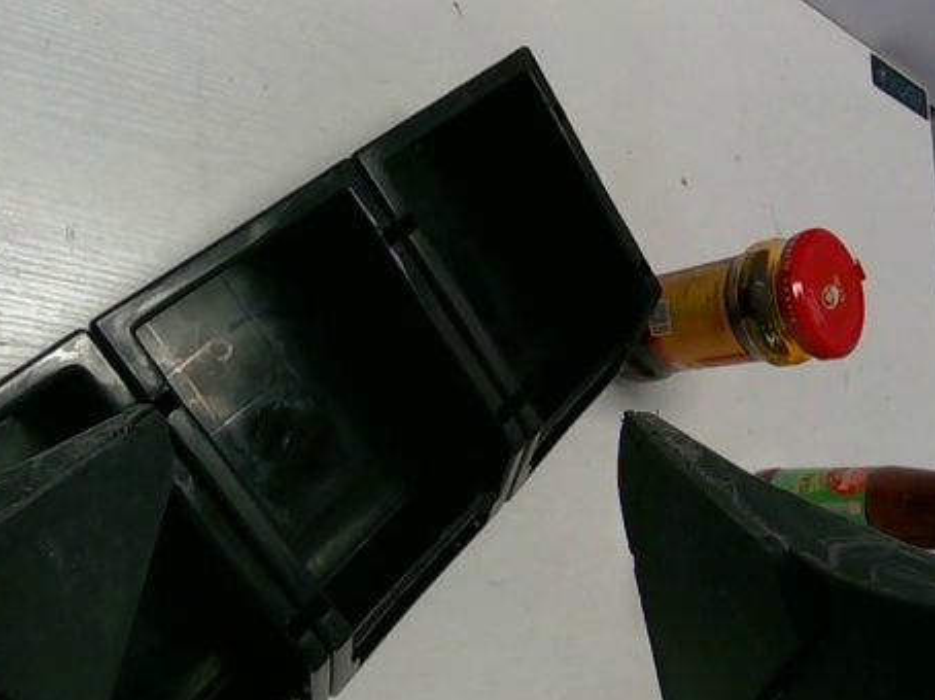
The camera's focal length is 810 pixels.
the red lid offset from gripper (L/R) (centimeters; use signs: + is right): 20.0
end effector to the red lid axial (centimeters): 19.0
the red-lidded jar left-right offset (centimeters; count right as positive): 17.9
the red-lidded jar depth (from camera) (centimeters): 38.4
